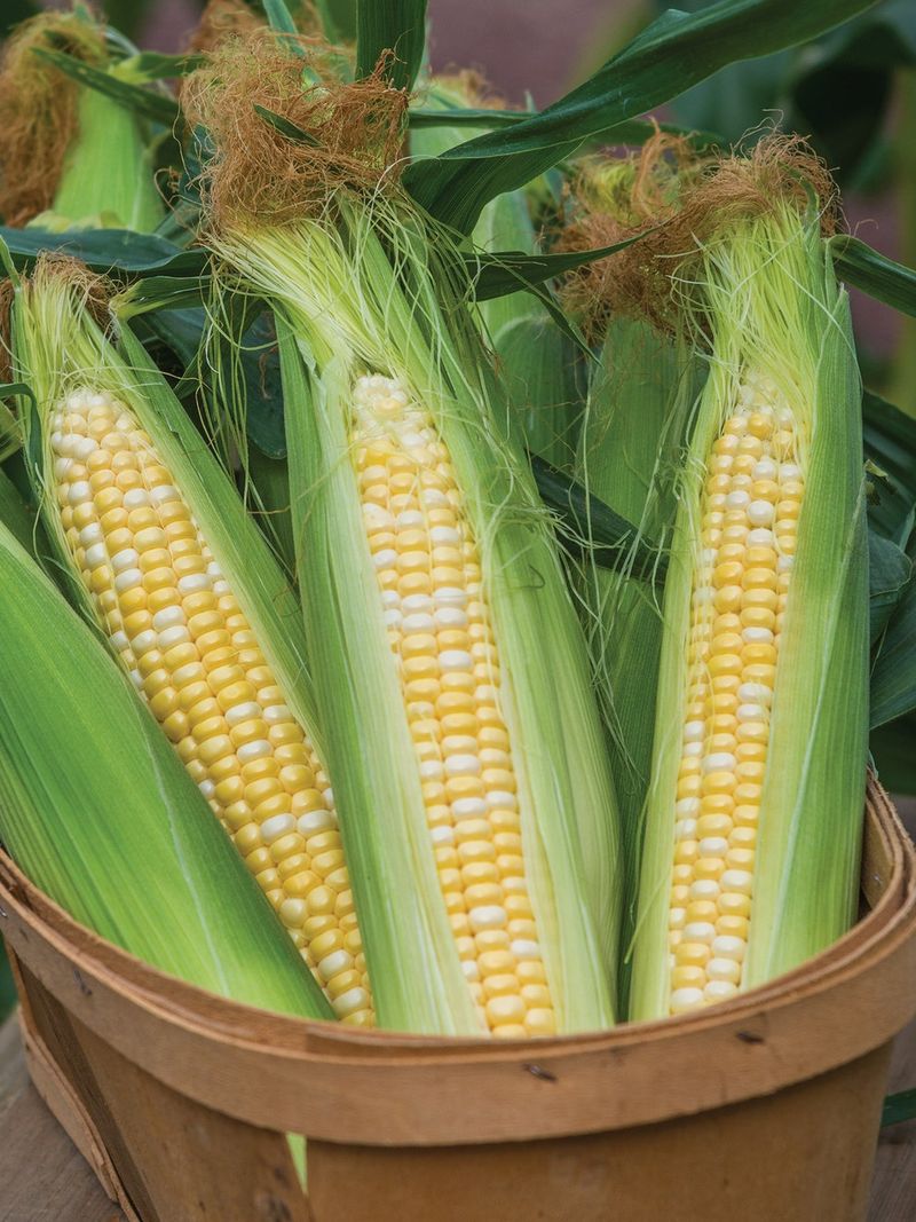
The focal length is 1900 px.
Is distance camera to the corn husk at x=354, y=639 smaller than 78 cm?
Yes.
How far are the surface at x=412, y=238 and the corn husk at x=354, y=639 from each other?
The Euclidean distance from the surface at x=412, y=238 to the corn husk at x=354, y=639 measures 11 cm.
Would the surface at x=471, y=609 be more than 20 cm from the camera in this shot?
Yes.
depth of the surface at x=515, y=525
The surface at x=515, y=525 sits 44 cm from the camera.
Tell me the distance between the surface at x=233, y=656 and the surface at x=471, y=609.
Straight-line distance, the surface at x=233, y=656 to the surface at x=471, y=609: 6 cm.
